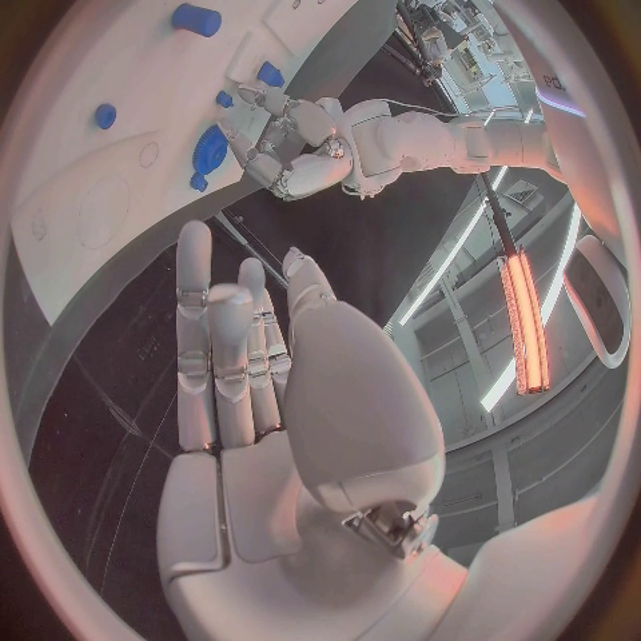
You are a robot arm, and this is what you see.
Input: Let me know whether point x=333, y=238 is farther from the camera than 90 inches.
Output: no
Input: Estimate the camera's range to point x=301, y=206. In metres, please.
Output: About 0.973 metres from the camera.
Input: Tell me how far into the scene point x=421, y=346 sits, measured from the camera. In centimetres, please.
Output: It's about 272.7 centimetres away.
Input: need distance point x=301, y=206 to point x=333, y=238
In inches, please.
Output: About 9.7 inches.
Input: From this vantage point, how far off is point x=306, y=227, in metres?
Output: Around 1.030 metres.
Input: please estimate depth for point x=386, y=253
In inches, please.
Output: I'd estimate 42.5 inches.
